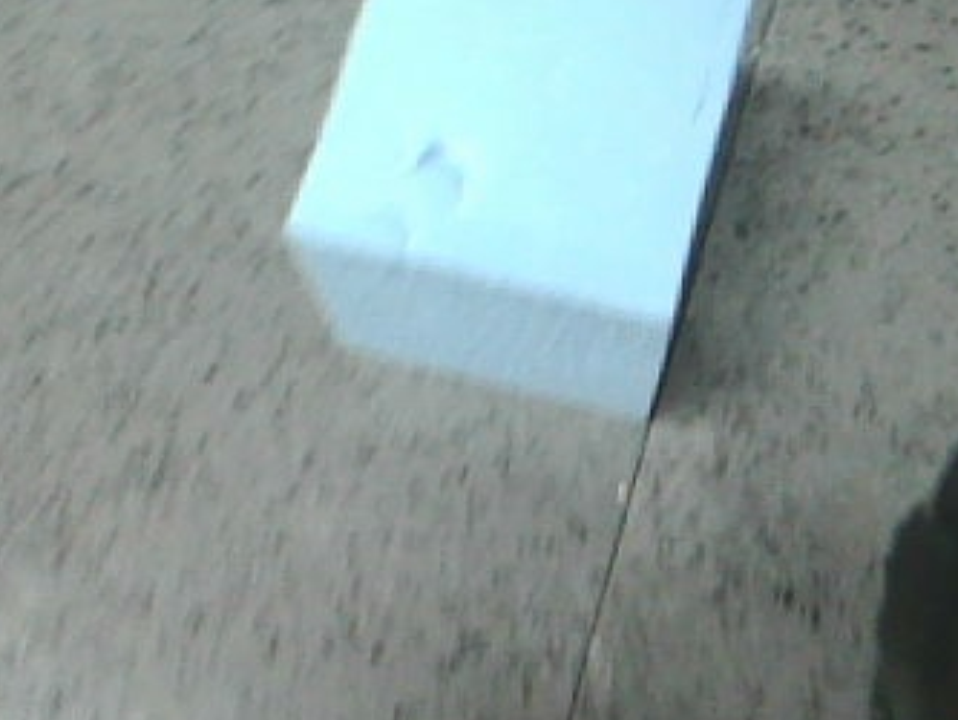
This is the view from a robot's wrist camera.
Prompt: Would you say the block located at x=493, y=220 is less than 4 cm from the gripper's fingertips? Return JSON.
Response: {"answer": false}

